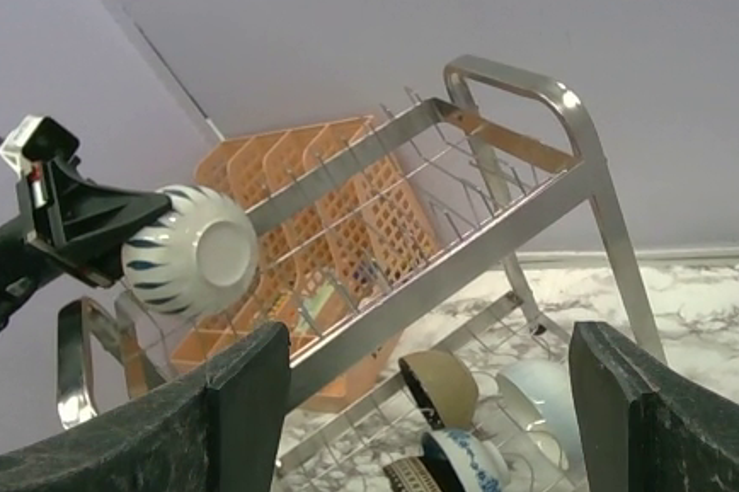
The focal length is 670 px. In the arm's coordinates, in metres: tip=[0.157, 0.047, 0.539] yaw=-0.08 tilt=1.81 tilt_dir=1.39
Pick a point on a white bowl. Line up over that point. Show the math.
White bowl: pixel (191, 263)
Going straight down, the gripper lands: below the image
Gap right in the image ~ -0.255 m
Gap up in the image ~ 0.304 m
Image right, in the arm's axes = (cos(yaw), sin(yaw)) = (cos(-0.08), sin(-0.08)) = (0.997, -0.080)
Image up, in the arm's axes = (-sin(yaw), cos(yaw)) = (0.080, 0.997)
Move = gap right * image right + gap up * image up = -0.255 * (0.997, -0.080) + 0.304 * (0.080, 0.997) = (-0.230, 0.323) m
Goal = tip + move = (0.157, 0.047) + (-0.230, 0.323) = (-0.073, 0.370) m
Distance to move = sqrt((-0.230)**2 + 0.323**2) = 0.397 m
Lined up to begin with (within 0.02 m)? 0.397 >= 0.02, so no
